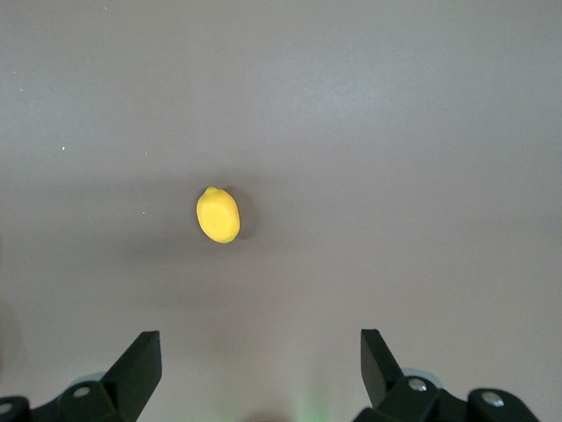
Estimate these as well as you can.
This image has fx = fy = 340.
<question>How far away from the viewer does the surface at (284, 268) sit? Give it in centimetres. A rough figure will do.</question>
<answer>59</answer>
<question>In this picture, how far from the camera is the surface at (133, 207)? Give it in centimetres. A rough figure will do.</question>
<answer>57</answer>
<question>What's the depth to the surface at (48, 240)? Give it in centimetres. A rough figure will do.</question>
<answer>58</answer>
